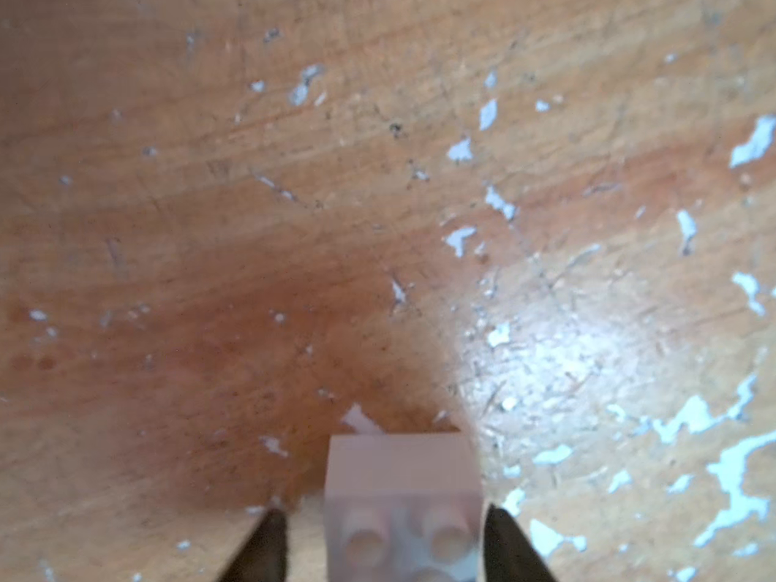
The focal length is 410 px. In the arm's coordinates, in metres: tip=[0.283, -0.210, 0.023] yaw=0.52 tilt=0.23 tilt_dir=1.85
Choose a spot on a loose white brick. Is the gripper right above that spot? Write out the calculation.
Loose white brick: at (397, 551)
Going straight down, the gripper lands at: (379, 528)
Offset right in the image ~ 0.003 m
Offset up in the image ~ 0.004 m
Image right, in the arm's axes = (cos(yaw), sin(yaw)) = (cos(0.52), sin(0.52)) = (0.868, 0.497)
Image up, in the arm's axes = (-sin(yaw), cos(yaw)) = (-0.497, 0.868)
Move = offset right * image right + offset up * image up = 0.003 * (0.868, 0.497) + 0.004 * (-0.497, 0.868) = (0.001, 0.005) m
New position = tip + move = (0.283, -0.210) + (0.001, 0.005) = (0.284, -0.205) m
Length of the move = sqrt(0.001**2 + 0.005**2) = 0.005 m
Lined up (within 0.02 m)? 0.005 < 0.02, so yes
